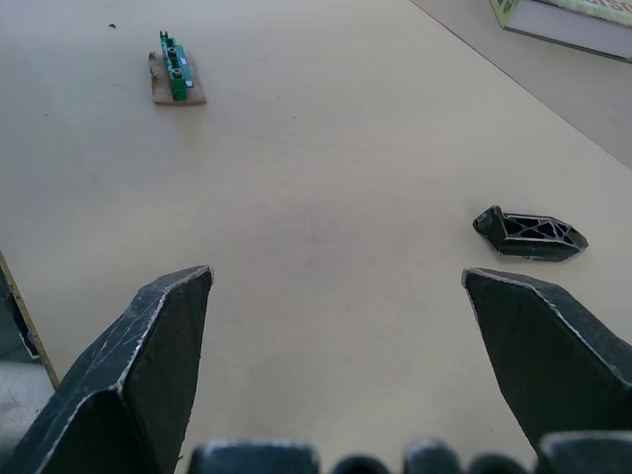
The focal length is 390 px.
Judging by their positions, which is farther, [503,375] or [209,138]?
[209,138]

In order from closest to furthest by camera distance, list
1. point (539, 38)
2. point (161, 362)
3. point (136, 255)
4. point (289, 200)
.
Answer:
point (161, 362)
point (136, 255)
point (289, 200)
point (539, 38)

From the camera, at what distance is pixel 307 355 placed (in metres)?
0.16

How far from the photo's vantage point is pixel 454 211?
0.754 feet

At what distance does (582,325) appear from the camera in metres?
0.07

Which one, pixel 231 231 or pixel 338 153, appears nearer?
pixel 231 231

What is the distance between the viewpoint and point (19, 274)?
154 millimetres

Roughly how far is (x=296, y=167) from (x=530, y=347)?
0.556ft

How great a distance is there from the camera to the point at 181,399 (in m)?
0.08

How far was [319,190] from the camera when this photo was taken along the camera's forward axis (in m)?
0.22

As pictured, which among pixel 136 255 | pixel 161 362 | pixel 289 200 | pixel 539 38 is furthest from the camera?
pixel 539 38

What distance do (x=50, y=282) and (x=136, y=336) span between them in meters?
0.12

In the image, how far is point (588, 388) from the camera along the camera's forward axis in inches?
2.46

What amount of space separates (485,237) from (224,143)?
159mm

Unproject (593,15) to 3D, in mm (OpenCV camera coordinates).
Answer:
(287, -228, 399)

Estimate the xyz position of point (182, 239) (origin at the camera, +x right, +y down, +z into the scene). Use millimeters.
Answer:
(-62, 2, 179)

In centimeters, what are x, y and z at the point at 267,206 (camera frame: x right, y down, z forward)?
(-2.6, -1.5, 20.3)

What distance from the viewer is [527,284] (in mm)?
78

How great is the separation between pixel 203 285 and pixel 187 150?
13.4 centimetres

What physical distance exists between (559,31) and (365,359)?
1.436ft

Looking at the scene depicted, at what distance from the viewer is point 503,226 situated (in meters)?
0.21

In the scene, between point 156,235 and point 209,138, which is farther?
point 209,138

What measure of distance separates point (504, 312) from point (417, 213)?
140 millimetres
